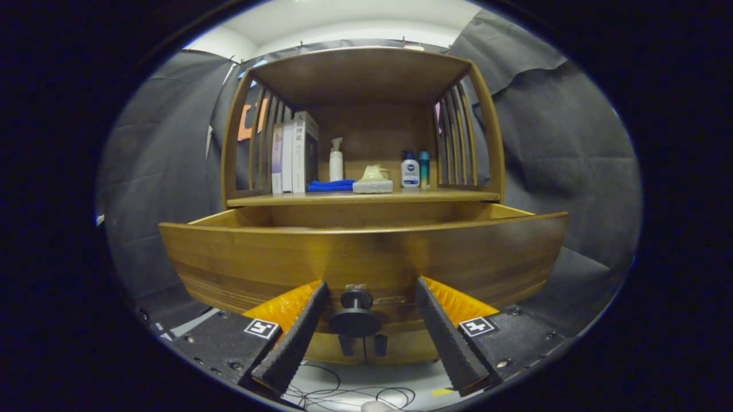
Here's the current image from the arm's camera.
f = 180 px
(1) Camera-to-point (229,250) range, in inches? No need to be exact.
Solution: Roughly 5 inches.
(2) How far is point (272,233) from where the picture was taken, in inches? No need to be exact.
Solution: Roughly 5 inches.
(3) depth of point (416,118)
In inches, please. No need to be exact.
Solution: Roughly 24 inches.
